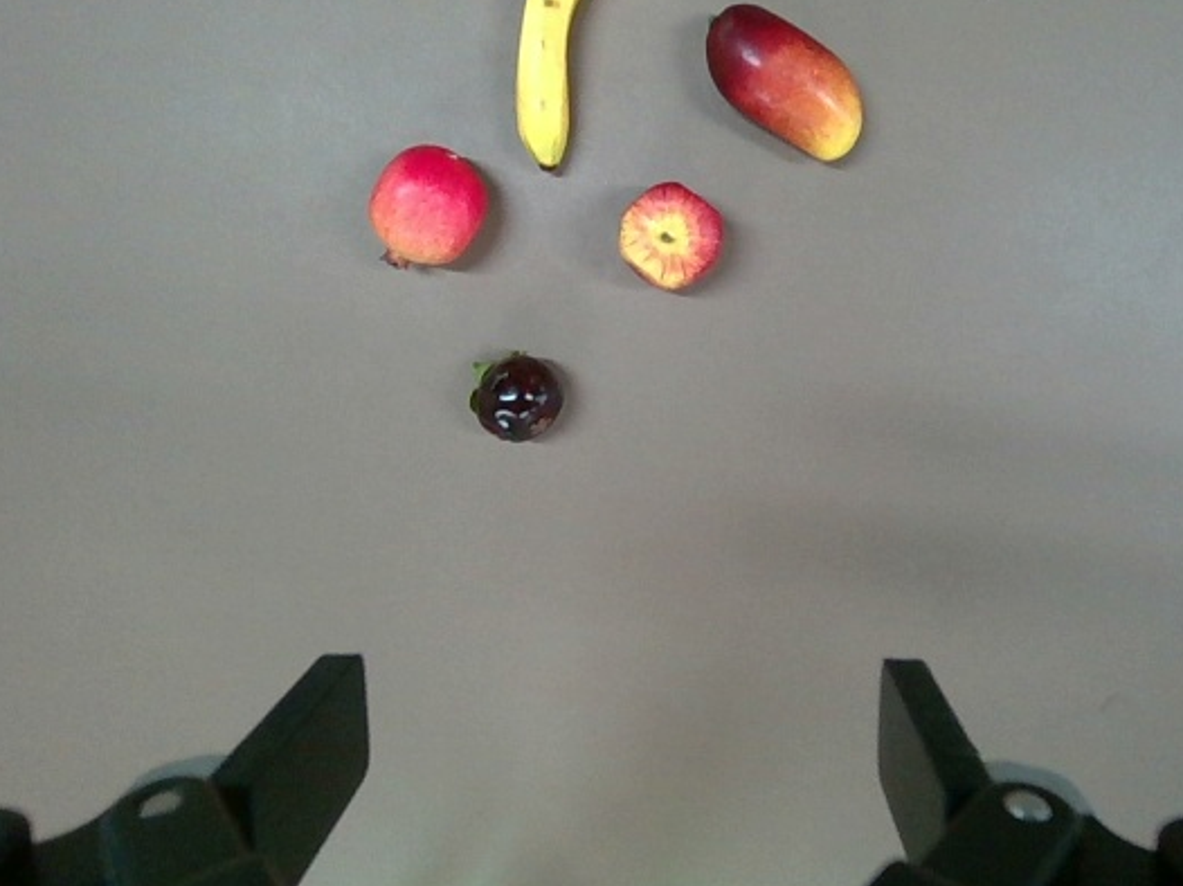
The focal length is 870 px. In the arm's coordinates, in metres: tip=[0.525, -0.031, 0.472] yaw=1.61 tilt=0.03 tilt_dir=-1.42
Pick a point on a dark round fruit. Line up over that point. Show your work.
Dark round fruit: at (518, 399)
Going straight down, the gripper lands at: (685, 398)
Gap right in the image ≈ -0.112 m
Gap up in the image ≈ 0.007 m
Image right, in the arm's axes = (cos(yaw), sin(yaw)) = (cos(1.61), sin(1.61)) = (-0.039, 0.999)
Image up, in the arm's axes = (-sin(yaw), cos(yaw)) = (-0.999, -0.039)
Move = gap right × image right + gap up × image up = -0.112 × (-0.039, 0.999) + 0.007 × (-0.999, -0.039) = (-0.003, -0.112) m
New position = tip + move = (0.525, -0.031) + (-0.003, -0.112) = (0.522, -0.143) m
Distance to move = √((-0.003)² + (-0.112)²) = 0.112 m
Already lined up (within 0.02 m)? 0.112 ≥ 0.02, so no
